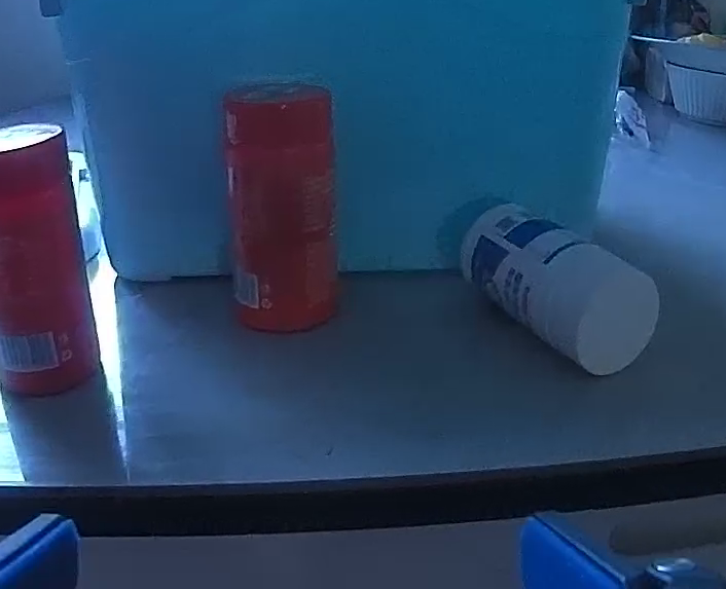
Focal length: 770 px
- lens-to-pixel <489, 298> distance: 14.9 inches.
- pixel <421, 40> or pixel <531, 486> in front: Pixel <531, 486>.
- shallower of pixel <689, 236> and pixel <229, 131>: Pixel <229, 131>.
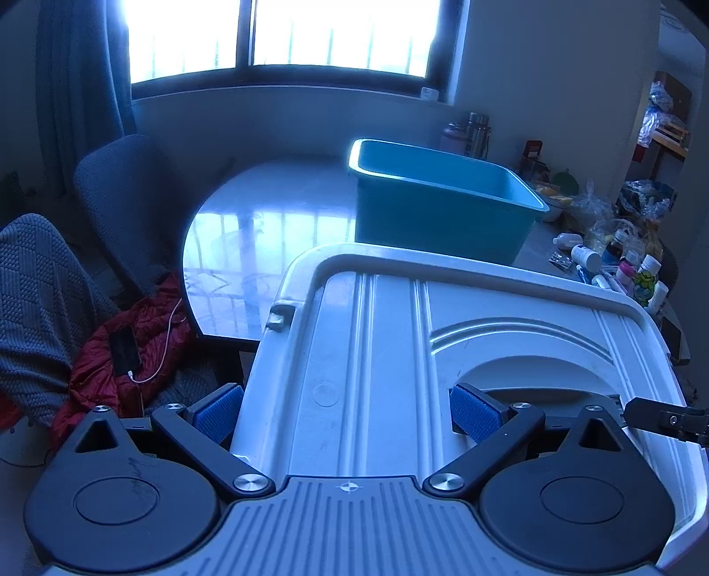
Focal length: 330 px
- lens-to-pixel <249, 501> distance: 2.2 inches.
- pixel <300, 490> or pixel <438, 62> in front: Pixel <300, 490>.
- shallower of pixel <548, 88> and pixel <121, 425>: Pixel <121, 425>.
